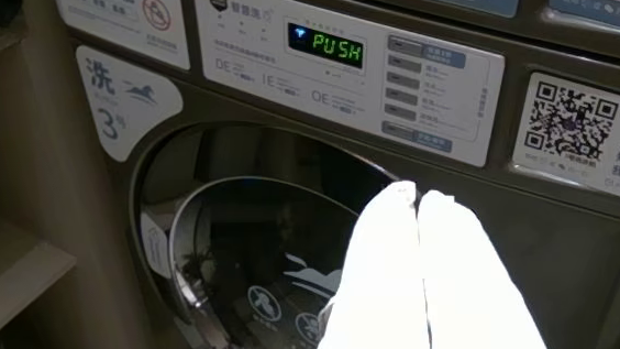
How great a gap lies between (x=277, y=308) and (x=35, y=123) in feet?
1.269

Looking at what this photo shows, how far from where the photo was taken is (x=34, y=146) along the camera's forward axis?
3.262 ft

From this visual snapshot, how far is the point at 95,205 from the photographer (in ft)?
3.361

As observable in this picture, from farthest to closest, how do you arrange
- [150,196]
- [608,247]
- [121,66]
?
[150,196] → [121,66] → [608,247]

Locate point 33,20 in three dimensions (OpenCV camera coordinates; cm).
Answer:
(-30.2, -16.7, 84.2)

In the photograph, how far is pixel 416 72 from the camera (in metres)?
0.587

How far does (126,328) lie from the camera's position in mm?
1210

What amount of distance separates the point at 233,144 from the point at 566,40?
0.363 meters

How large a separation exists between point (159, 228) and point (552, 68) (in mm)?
560

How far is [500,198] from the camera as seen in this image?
62.3 centimetres

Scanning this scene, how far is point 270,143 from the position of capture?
2.401ft

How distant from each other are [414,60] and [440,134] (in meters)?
0.069

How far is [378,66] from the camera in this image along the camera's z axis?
601mm

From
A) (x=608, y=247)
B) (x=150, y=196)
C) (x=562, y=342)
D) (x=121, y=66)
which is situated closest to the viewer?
(x=608, y=247)

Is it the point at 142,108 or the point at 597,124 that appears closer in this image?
the point at 597,124

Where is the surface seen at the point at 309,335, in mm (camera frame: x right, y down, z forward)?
(0, 199, 893)

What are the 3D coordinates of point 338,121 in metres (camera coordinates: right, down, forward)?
(0.026, -0.047, 0.658)

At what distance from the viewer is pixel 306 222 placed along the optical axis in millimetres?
783

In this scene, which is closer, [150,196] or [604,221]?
[604,221]

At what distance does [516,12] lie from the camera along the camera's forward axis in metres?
0.519

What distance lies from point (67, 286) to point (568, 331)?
848mm

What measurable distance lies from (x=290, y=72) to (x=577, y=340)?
372 millimetres

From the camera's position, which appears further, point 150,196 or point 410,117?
point 150,196
